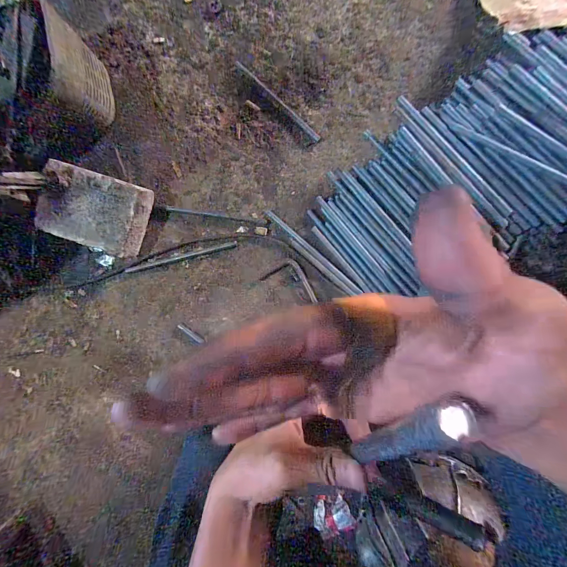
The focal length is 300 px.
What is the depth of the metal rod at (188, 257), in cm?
83.7
